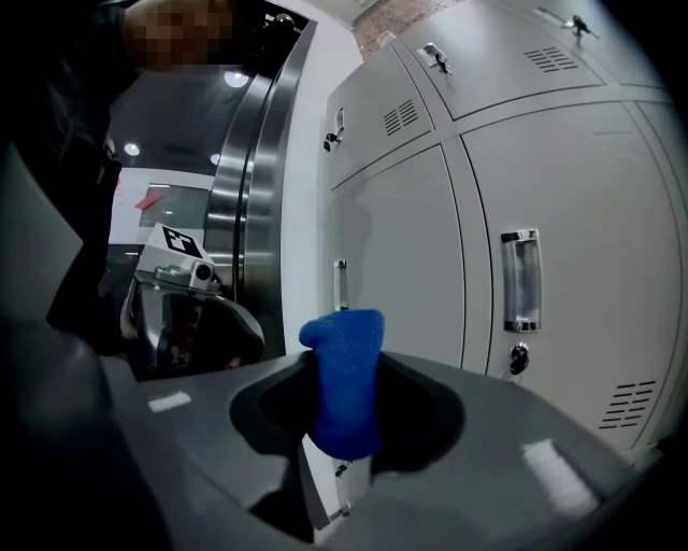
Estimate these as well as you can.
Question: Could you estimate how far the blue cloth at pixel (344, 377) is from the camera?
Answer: approx. 2.8 inches

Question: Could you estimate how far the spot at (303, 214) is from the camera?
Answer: approx. 16.2 inches

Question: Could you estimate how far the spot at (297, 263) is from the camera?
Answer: approx. 15.4 inches

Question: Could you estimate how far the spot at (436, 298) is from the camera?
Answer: approx. 7.1 inches

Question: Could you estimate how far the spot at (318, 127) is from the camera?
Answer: approx. 17.6 inches

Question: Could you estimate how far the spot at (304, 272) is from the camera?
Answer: approx. 15.8 inches

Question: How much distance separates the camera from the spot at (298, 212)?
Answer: approx. 15.8 inches

